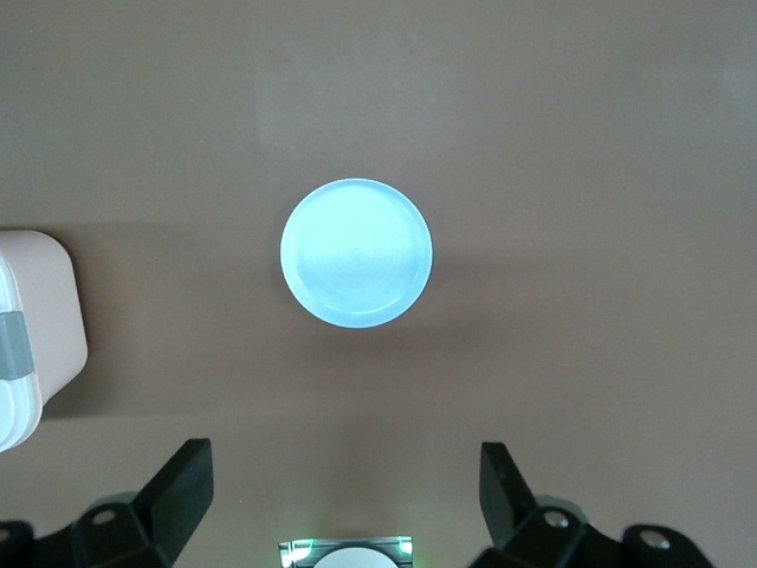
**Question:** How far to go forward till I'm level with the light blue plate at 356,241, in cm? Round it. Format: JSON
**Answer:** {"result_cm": 41}

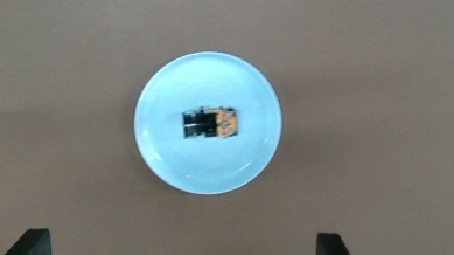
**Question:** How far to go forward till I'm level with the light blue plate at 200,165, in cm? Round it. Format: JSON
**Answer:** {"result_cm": 42}

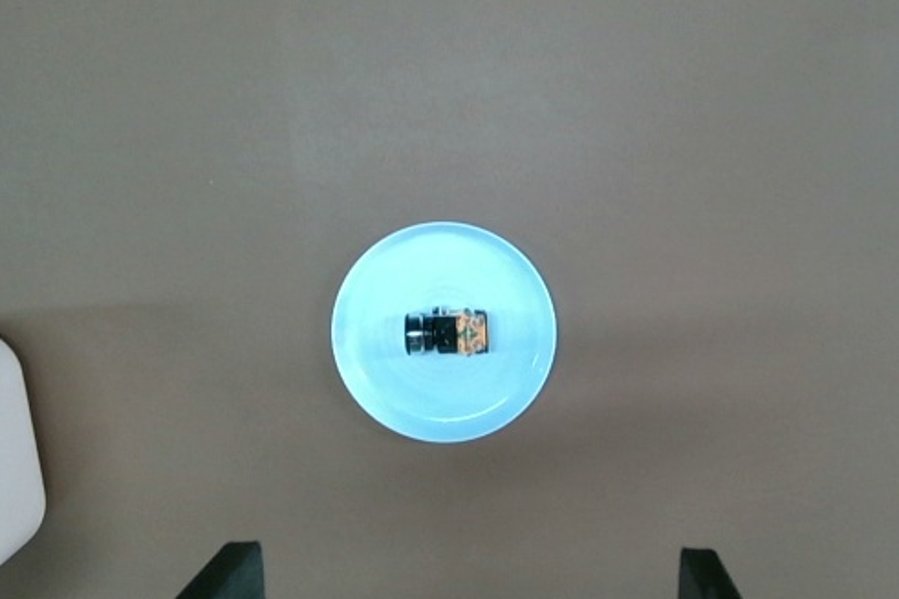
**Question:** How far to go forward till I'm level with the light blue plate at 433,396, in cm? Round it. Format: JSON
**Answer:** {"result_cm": 44}

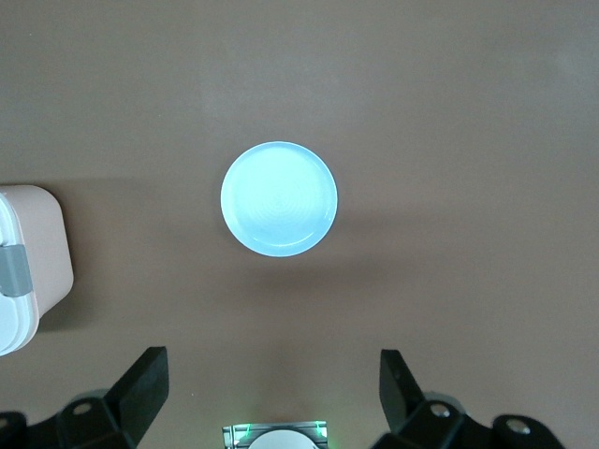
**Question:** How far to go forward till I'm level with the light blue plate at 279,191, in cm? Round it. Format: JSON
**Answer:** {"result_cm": 43}

